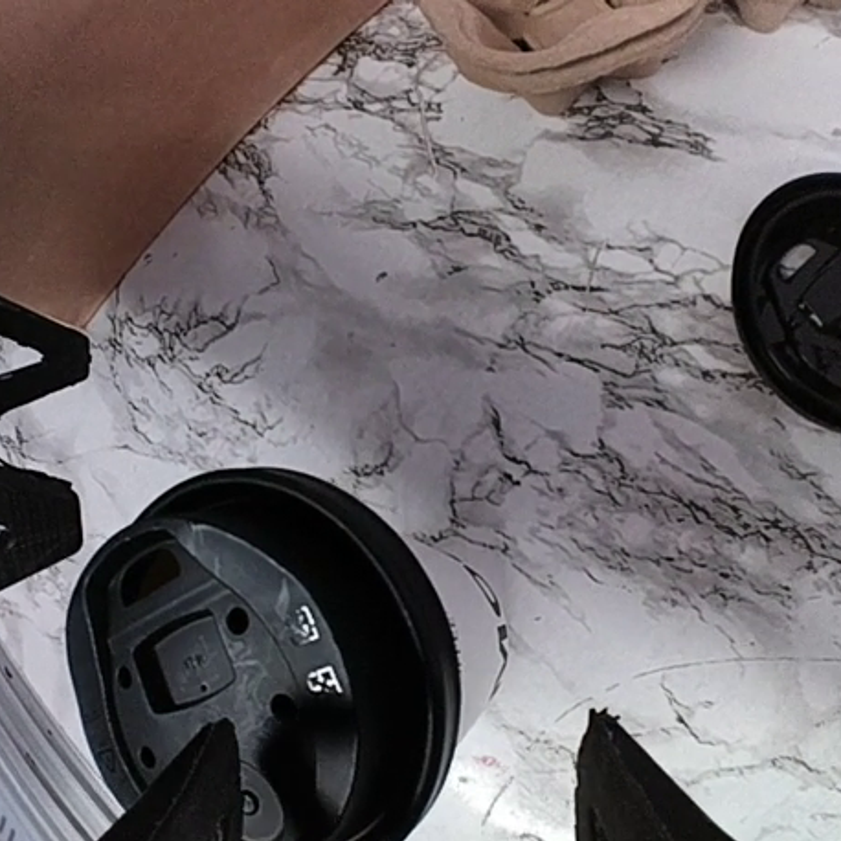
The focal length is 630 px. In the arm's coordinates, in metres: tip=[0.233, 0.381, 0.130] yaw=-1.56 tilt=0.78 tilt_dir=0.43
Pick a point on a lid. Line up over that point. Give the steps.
Lid: at (261, 671)
Going straight down, the gripper lands at: (419, 749)
Offset right in the image ≈ -0.024 m
Offset up in the image ≈ 0.014 m
Image right, in the arm's axes = (cos(yaw), sin(yaw)) = (cos(-1.56), sin(-1.56)) = (0.011, -1.000)
Image up, in the arm's axes = (-sin(yaw), cos(yaw)) = (1.000, 0.011)
Move = offset right × image right + offset up × image up = -0.024 × (0.011, -1.000) + 0.014 × (1.000, 0.011) = (0.014, 0.024) m
New position = tip + move = (0.233, 0.381) + (0.014, 0.024) = (0.247, 0.405) m
Distance to move = √(0.014² + 0.024²) = 0.028 m
Lined up before moving (within 0.02 m)? 0.028 ≥ 0.02, so no
